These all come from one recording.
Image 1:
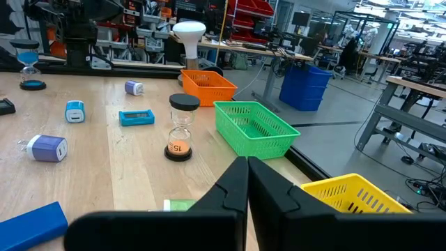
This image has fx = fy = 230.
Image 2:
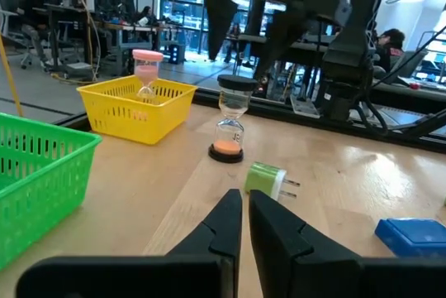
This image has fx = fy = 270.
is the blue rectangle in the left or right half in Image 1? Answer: left
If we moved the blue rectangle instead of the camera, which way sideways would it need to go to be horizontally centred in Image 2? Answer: left
